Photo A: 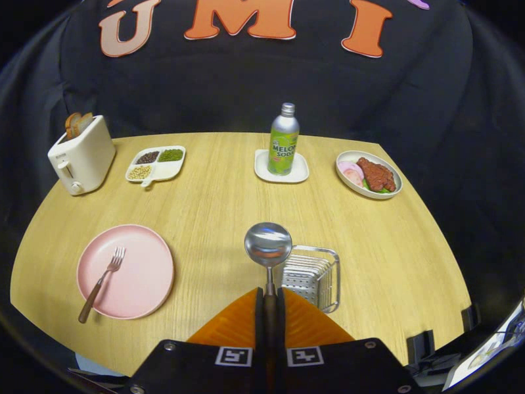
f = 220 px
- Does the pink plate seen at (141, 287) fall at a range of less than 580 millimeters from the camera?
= yes
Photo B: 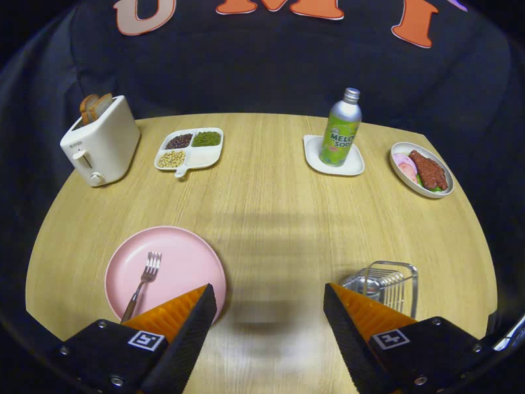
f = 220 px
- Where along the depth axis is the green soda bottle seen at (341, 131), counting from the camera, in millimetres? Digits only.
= 366
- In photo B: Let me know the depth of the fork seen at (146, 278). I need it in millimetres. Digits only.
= 282
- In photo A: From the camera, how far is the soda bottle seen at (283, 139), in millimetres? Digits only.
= 437
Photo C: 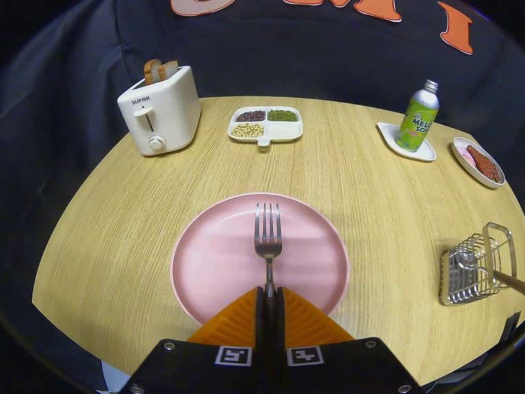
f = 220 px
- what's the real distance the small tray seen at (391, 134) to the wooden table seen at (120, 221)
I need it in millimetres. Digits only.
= 612
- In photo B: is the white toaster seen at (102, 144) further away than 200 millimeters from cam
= yes
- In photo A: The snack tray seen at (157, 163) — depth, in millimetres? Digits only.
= 523
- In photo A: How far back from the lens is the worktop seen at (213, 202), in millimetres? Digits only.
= 453
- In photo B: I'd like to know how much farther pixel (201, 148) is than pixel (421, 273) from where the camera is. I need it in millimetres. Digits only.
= 195
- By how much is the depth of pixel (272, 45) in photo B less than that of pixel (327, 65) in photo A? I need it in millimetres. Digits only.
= 82
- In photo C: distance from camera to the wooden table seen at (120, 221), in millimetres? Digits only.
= 308
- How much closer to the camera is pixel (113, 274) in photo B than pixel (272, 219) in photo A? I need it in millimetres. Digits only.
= 156
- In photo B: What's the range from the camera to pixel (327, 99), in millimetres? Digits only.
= 629
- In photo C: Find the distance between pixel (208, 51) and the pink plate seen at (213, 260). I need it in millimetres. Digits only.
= 769
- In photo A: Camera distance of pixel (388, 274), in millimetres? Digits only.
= 320
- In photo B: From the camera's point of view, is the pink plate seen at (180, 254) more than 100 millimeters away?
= yes
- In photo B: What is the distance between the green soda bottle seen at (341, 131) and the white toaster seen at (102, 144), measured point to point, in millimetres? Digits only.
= 478
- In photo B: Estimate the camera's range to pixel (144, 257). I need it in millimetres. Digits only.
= 307
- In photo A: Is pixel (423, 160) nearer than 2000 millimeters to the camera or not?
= yes
